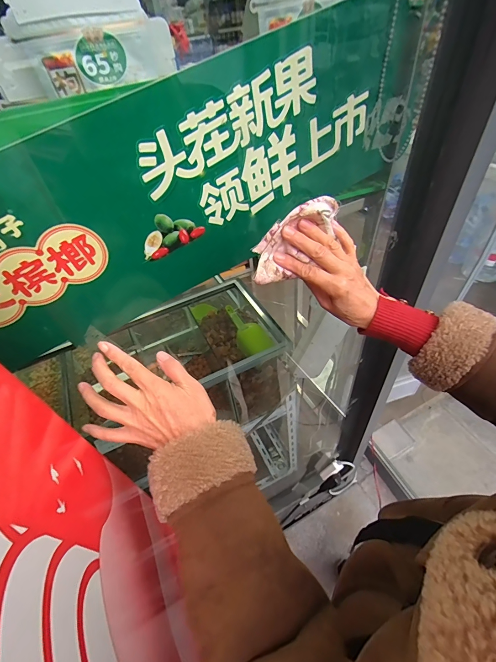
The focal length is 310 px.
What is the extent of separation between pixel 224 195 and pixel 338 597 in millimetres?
562

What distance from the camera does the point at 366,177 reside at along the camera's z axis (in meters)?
0.550

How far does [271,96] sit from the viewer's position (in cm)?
40.0

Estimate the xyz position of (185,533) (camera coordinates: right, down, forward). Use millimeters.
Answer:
(-57, 185, 281)

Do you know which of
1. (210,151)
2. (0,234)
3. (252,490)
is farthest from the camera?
(210,151)

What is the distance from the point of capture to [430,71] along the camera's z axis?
1.223 ft

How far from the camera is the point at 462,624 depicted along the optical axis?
0.359 ft

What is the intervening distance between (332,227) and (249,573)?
1.209ft

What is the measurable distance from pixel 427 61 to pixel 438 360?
0.370 meters

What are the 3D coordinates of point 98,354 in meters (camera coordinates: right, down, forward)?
(-0.168, 0.026, 0.346)

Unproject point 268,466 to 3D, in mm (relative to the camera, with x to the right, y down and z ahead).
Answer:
(82, 535, 1221)

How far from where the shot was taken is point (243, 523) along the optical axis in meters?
0.275

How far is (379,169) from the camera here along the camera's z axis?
52.3 cm

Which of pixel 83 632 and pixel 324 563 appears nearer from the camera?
pixel 83 632

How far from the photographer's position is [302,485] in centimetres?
117.6

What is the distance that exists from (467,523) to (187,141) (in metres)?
0.448

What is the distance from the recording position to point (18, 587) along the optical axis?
0.153 metres

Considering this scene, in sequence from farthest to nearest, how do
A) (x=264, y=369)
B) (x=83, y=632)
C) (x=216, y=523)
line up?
(x=264, y=369) → (x=216, y=523) → (x=83, y=632)

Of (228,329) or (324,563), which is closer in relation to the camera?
(228,329)

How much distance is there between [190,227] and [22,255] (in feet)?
0.708

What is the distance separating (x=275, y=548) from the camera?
0.901 ft

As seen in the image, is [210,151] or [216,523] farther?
[210,151]

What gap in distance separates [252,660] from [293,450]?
86.6 cm
